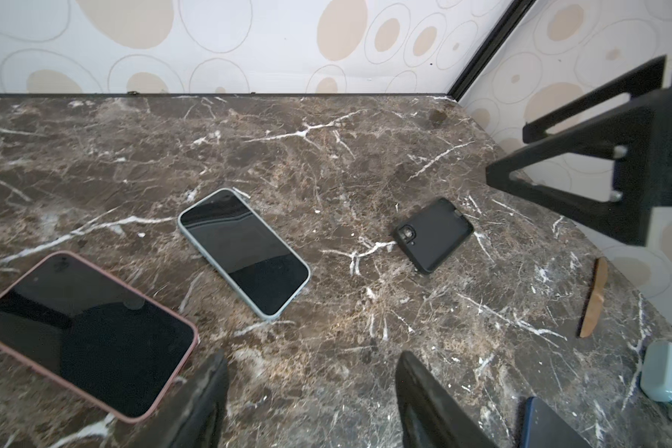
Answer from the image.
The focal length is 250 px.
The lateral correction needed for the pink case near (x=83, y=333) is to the left.
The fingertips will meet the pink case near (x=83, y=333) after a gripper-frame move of 18.4 cm left, 8.0 cm down and 8.7 cm forward.
